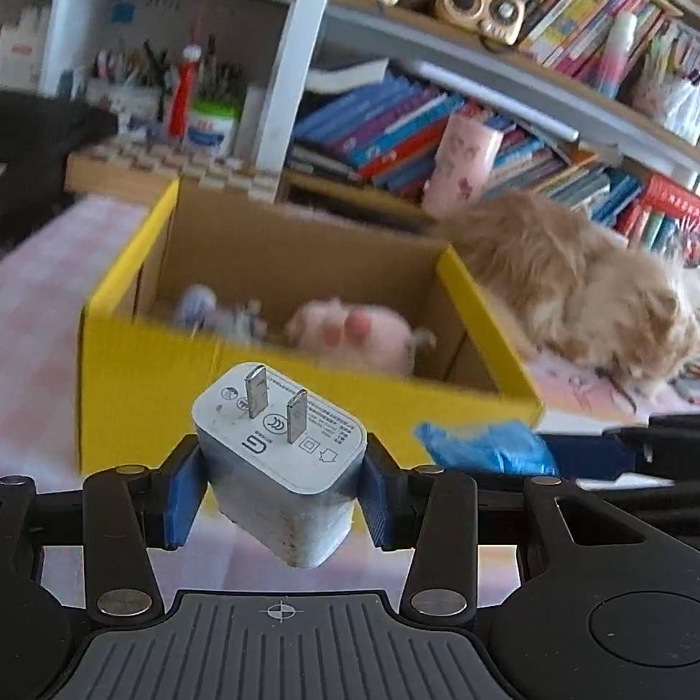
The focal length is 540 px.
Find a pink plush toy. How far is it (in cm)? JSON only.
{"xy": [347, 329], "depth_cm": 36.4}
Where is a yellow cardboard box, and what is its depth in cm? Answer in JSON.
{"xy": [153, 388], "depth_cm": 24.7}
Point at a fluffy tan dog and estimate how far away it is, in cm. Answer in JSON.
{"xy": [576, 279], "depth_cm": 58.6}
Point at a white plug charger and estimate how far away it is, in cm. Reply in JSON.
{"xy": [282, 467], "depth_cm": 11.5}
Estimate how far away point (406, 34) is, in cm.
75.9
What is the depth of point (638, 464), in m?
0.169
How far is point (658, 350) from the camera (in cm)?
52.1
